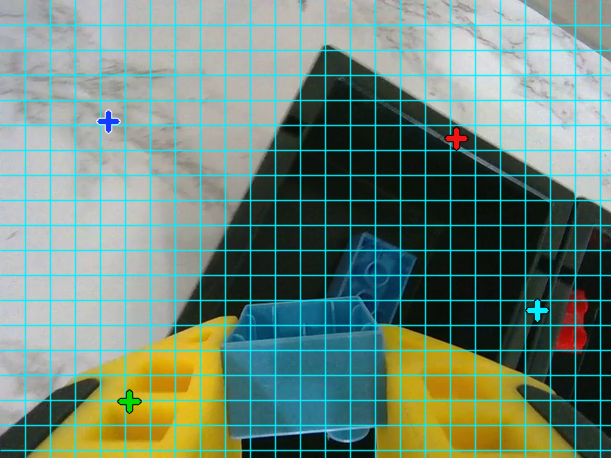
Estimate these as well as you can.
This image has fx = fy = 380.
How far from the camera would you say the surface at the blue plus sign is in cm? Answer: 19.3
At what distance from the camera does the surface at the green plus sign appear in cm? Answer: 5.9
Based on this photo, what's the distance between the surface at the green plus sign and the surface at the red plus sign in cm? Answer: 13.6
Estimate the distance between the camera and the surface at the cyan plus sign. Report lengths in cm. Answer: 14.3
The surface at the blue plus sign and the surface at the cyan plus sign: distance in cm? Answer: 21.7
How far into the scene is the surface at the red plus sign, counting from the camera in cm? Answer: 14.4
